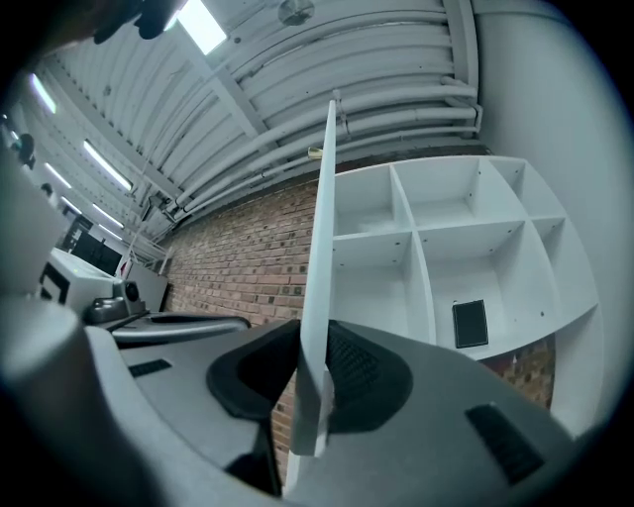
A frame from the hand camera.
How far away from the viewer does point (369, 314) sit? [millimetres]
493 millimetres
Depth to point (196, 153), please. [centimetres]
137.9 centimetres
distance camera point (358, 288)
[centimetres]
55.2 centimetres
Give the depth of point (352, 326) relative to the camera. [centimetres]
8.9 centimetres
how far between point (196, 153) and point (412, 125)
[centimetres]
227.9 centimetres
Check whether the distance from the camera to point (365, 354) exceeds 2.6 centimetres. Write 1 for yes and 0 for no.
1
